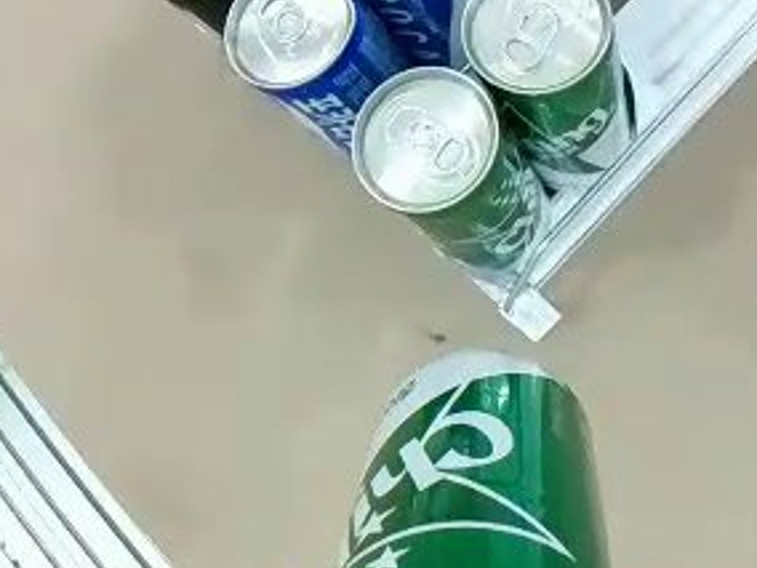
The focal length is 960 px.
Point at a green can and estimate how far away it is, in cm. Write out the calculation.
Pixel: (435, 156)
Edges: (413, 220), (497, 110)
Span in the image = √((497 - 413)² + (220 - 110)²) = 138 px
Real span ≈ 4.7 cm
Distance from the camera = focal length · real span / span in the image = 960 · 4.7 / 138 = 32.7 cm
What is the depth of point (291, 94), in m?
0.342
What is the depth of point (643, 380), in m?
0.436
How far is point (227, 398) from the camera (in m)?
0.487
